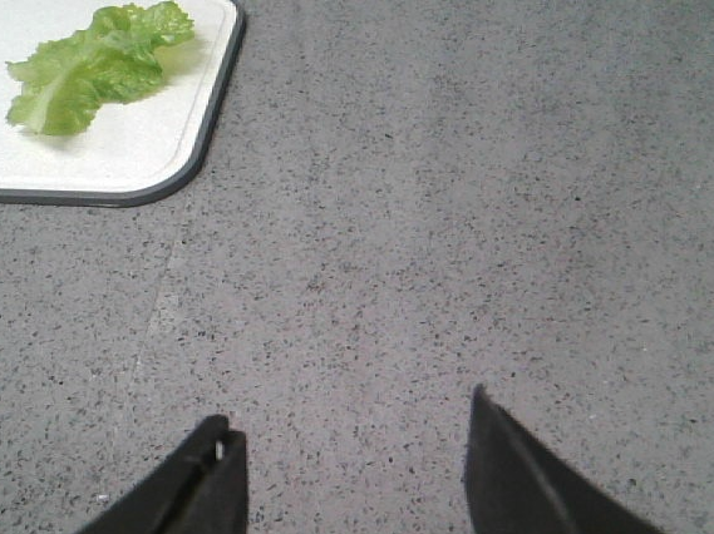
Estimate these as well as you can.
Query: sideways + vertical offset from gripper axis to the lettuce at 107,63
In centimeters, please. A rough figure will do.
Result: You'd move 17 centimeters to the left and 6 centimeters up.
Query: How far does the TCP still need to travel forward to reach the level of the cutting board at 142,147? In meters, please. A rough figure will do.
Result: Looks like 0.30 meters.
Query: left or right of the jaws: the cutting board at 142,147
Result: Pretty sure it's left.
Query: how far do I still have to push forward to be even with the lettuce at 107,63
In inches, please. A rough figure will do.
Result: About 14 inches, forward only.
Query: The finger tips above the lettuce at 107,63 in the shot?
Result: No.
